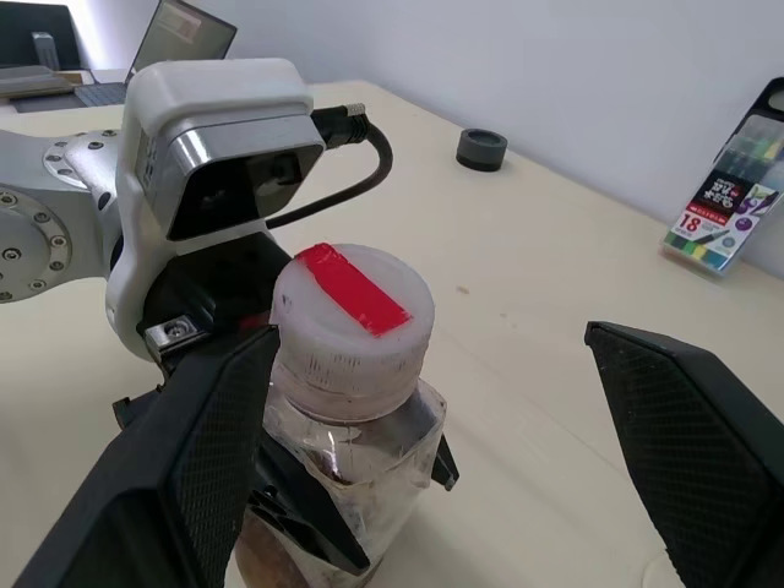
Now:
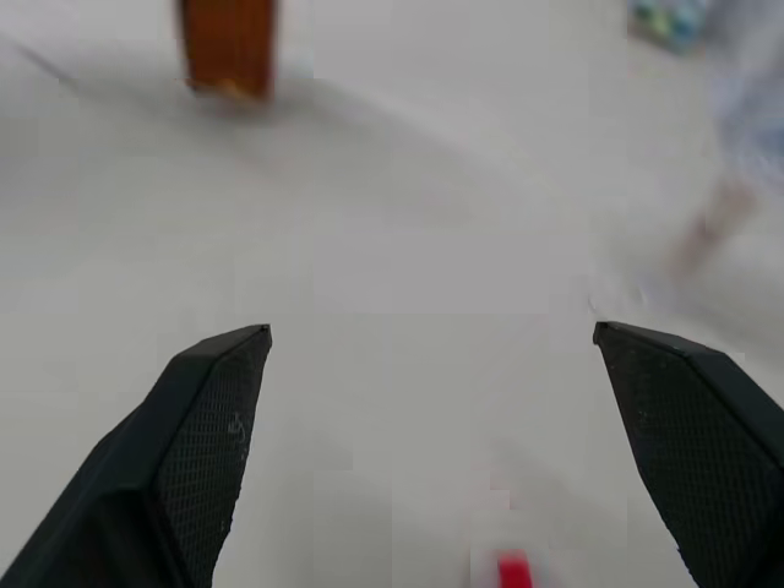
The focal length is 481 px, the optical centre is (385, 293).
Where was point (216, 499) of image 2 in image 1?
on the gripper
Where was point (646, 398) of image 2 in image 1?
on the gripper
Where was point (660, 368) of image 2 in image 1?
on the gripper
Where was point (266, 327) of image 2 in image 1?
on the gripper
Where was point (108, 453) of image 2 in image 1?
on the gripper
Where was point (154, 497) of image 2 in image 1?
on the gripper
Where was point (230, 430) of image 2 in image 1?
on the gripper
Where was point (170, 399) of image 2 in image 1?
on the gripper
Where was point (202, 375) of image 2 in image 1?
on the gripper
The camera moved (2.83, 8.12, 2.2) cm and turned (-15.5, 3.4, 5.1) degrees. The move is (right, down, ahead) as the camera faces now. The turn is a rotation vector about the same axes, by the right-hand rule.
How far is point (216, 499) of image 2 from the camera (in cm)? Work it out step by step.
In image 1: it moves with the camera, so can't triangulate
Estimated depth ~ 7.1 cm
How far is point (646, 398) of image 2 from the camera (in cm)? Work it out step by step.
In image 1: it moves with the camera, so can't triangulate
Estimated depth ~ 8.3 cm
